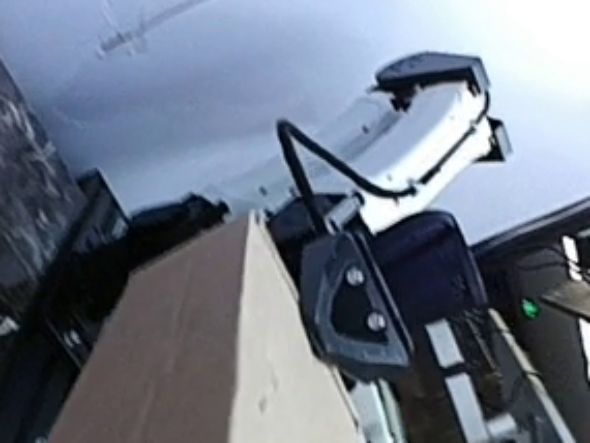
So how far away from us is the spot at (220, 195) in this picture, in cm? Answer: The depth is 59.8 centimeters.
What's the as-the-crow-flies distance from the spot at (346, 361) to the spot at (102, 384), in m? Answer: 0.127 meters or so.
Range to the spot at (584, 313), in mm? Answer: Its depth is about 812 millimeters.
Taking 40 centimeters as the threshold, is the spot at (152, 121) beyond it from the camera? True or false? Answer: true
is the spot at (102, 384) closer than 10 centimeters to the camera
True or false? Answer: false
